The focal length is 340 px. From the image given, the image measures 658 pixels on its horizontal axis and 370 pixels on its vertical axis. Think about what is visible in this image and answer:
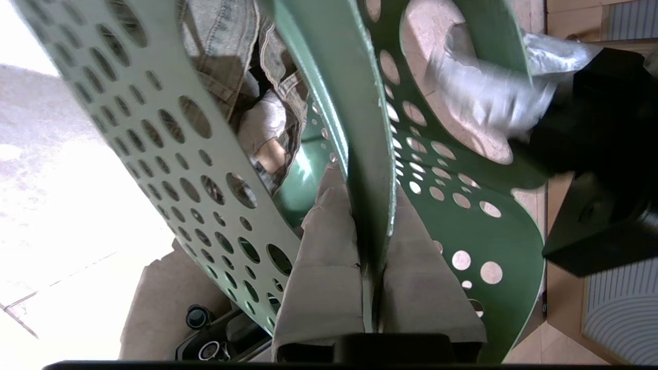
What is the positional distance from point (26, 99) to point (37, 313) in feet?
1.000

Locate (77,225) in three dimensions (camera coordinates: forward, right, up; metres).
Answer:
(0.426, -0.323, -0.048)

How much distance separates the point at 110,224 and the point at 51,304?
0.151 metres

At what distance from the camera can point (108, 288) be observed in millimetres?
497

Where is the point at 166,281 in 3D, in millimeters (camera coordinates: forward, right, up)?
(531, -260, -149)

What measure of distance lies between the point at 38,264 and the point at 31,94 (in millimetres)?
230

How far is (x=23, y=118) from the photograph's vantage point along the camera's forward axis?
0.346 meters

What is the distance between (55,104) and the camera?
1.159ft

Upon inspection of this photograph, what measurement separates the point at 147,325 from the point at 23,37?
1.388 ft

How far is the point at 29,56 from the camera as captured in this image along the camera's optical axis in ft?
1.116

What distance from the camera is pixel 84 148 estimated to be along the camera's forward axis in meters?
0.381

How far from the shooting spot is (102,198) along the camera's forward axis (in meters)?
0.423

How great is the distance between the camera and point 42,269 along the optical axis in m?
0.442

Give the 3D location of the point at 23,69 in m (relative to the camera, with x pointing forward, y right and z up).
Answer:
(0.341, -0.314, 0.122)

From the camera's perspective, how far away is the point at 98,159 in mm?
397

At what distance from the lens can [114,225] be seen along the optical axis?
451mm
